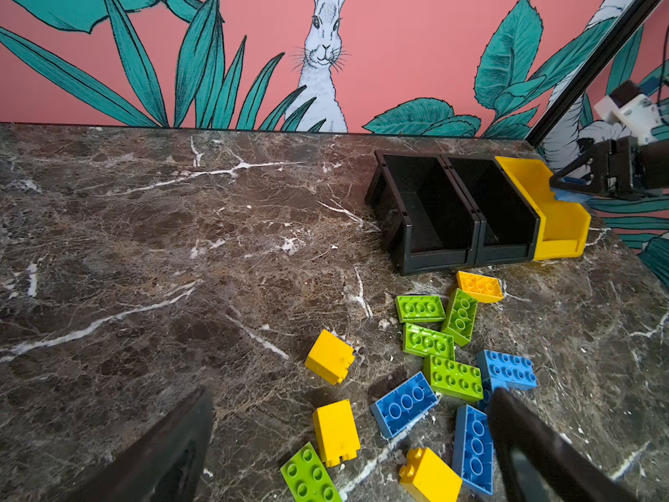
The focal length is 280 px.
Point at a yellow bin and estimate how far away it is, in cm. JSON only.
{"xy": [565, 218], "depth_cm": 50.9}
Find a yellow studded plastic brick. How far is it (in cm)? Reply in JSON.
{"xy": [331, 358], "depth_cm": 28.8}
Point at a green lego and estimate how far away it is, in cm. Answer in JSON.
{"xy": [453, 379], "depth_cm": 32.0}
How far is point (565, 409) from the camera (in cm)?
35.4
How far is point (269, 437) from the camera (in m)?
0.264
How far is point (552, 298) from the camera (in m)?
0.460
